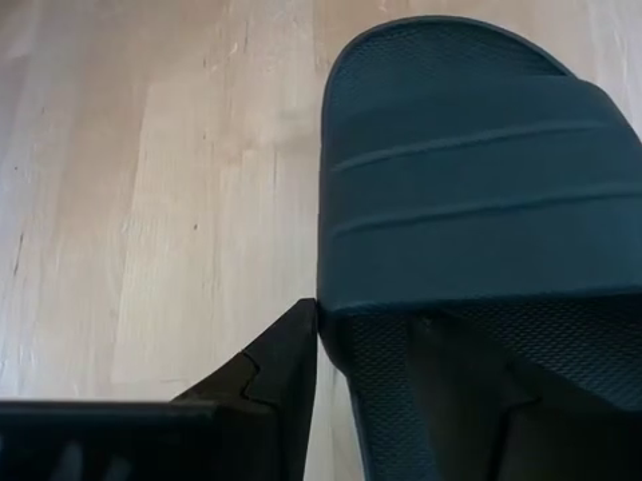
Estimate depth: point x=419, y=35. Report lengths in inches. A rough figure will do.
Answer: 5 inches
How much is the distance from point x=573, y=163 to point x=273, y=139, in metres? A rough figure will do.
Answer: 0.13 metres
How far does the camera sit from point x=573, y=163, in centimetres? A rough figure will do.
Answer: 10 centimetres
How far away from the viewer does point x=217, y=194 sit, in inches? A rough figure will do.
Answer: 8 inches
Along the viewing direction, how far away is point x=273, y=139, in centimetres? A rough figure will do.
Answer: 20 centimetres
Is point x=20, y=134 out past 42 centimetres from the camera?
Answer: no
